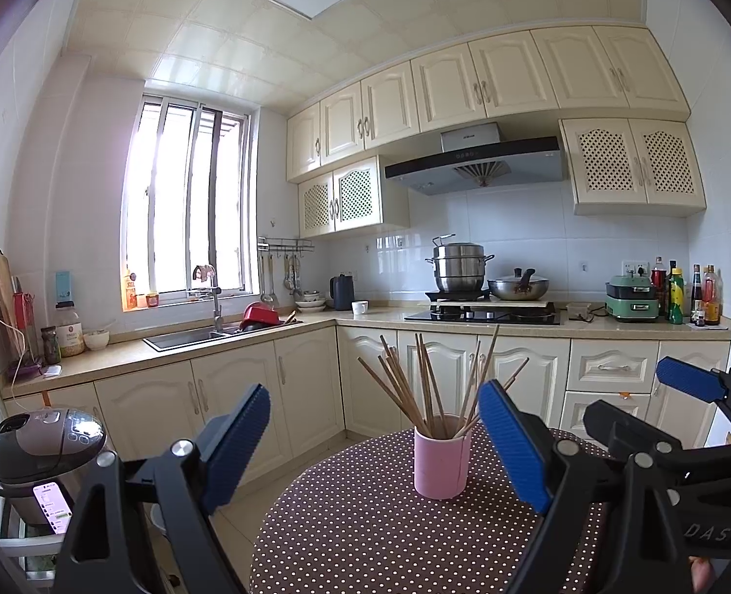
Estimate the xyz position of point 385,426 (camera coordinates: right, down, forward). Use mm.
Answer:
(108, 722, 1572)

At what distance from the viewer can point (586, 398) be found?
91.9cm

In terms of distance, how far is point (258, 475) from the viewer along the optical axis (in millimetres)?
1225

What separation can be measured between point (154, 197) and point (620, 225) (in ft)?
8.725

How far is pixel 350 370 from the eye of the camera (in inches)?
65.88

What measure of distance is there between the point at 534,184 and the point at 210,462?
1862 mm

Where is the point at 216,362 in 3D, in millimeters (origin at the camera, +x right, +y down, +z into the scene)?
(-613, 264, 1110)

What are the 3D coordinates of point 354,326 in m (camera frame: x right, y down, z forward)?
(-0.062, 0.158, 1.624)

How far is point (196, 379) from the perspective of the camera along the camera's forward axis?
40.60 inches

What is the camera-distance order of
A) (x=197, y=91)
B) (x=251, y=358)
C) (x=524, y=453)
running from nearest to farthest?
(x=524, y=453), (x=251, y=358), (x=197, y=91)

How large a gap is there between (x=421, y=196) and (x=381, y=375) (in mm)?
1186

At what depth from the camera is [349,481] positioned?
415 mm

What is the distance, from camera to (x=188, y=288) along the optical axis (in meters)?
1.607

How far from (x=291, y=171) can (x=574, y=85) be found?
1926mm

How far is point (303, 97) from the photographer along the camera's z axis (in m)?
1.828

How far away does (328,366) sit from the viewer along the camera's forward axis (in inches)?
64.59

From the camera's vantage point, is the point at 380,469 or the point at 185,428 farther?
the point at 185,428

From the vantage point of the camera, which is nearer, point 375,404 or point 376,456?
point 376,456

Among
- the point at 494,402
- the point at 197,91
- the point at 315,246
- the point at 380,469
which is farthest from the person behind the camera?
the point at 315,246

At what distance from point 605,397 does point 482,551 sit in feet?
3.411

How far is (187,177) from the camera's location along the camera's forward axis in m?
1.563

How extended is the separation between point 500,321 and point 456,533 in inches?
41.93
